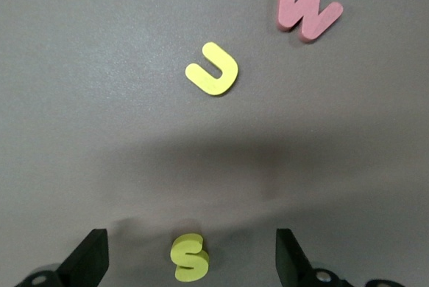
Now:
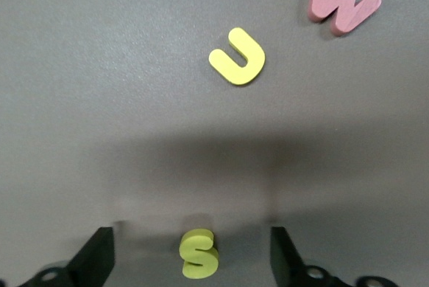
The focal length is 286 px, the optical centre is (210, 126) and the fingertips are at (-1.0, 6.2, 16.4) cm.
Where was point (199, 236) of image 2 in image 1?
[188, 241]
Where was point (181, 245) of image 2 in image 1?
[172, 249]
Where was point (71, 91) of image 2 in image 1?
[59, 112]
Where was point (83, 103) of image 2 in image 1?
[71, 122]
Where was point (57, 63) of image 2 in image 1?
[44, 86]
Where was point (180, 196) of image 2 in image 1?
[169, 203]
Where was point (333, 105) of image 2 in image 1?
[307, 108]
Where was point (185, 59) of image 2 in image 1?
[164, 74]
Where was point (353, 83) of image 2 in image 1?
[324, 85]
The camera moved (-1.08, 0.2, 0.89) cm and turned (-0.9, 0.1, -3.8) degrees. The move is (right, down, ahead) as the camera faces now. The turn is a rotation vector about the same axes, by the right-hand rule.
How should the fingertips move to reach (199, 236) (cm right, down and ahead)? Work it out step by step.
In image 1: (188, 241)
Lens distortion: small
Corrected for the turn = (188, 241) rotated by (0.9, -0.1, 3.8) degrees = (180, 234)
Disparity in x = 180 - 199 = -19 px
Pixels from centre = 180 - 210 = -30 px
Depth = (focal length · move right - pixels from centre · move ahead) / disparity = (286 · (-1.08) - (-30) · 0.89) / (-19) = (-308.88 - (-26.7)) / (-19) = -282.18 / (-19) = 14.9 cm
Right of the camera = (x - centre x) · depth / focal length = (199 - 210) · 14.9 / 286 = -0.6 cm
Down from the camera = (y - centre y) · depth / focal length = (236 - 126) · 14.9 / 286 = 5.7 cm
Offset = (right, down, depth) - fingertips = (-0.6, 5.7, 14.9) - (-1.0, 6.2, 16.4) = (0.4, -0.5, -1.5) cm
If I closed now, would that point be between the fingertips? yes
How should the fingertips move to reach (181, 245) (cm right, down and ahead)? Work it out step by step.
In image 1: (172, 249)
Lens distortion: small
Corrected for the turn = (172, 249) rotated by (0.9, -0.1, 3.8) degrees = (164, 241)
Disparity in x = 164 - 181 = -17 px
Pixels from centre = 164 - 210 = -46 px
Depth = (focal length · move right - pixels from centre · move ahead) / disparity = (286 · (-1.08) - (-46) · 0.89) / (-17) = (-308.88 - (-40.94)) / (-17) = -267.94 / (-17) = 15.8 cm
Right of the camera = (x - centre x) · depth / focal length = (181 - 210) · 15.8 / 286 = -1.6 cm
Down from the camera = (y - centre y) · depth / focal length = (245 - 126) · 15.8 / 286 = 6.6 cm
Offset = (right, down, depth) - fingertips = (-1.6, 6.6, 15.8) - (-1.0, 6.2, 16.4) = (-0.6, 0.4, -0.6) cm
If I closed now, would that point be between the fingertips? yes
